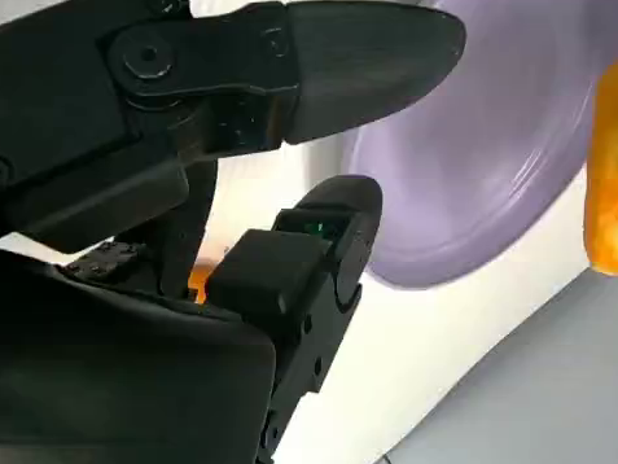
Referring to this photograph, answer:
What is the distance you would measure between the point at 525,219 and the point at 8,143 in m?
0.341

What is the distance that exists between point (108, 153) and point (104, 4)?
0.022 metres

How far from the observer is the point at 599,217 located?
0.202m

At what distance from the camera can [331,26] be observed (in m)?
0.083

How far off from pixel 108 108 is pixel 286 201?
0.600ft

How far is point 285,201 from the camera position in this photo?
248mm

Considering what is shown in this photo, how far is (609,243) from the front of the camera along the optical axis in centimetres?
20.3

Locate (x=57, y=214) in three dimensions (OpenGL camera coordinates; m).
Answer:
(-0.033, 0.002, -0.065)

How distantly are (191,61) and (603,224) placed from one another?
18.6 cm

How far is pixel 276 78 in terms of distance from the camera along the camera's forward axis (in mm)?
77

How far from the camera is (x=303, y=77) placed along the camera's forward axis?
0.262 ft

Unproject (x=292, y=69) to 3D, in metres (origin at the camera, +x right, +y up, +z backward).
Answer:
(-0.003, 0.026, -0.079)

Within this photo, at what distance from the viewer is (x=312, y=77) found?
0.266 ft

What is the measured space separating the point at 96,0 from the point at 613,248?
20.4 centimetres

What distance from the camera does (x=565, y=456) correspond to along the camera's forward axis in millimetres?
473

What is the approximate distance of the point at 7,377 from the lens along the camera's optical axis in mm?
47

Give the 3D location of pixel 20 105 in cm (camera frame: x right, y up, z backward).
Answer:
(-3.8, 1.7, -6.3)

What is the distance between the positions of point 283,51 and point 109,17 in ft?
0.085
